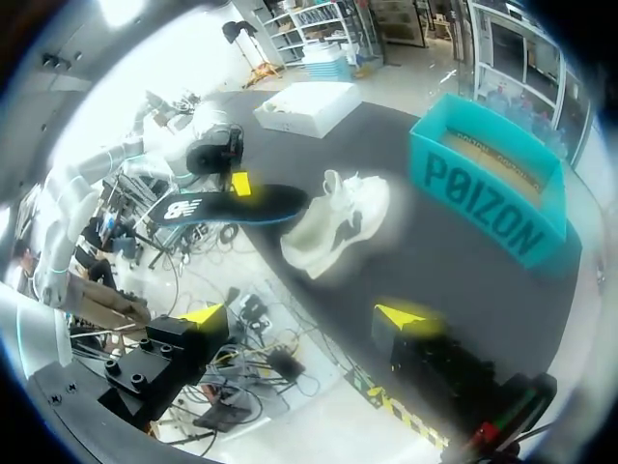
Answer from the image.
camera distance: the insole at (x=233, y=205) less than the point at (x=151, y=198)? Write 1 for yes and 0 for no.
1
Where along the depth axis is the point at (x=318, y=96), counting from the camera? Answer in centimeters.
65.4 centimeters
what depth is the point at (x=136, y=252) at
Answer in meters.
2.310 meters
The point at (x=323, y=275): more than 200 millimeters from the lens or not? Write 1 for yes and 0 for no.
1
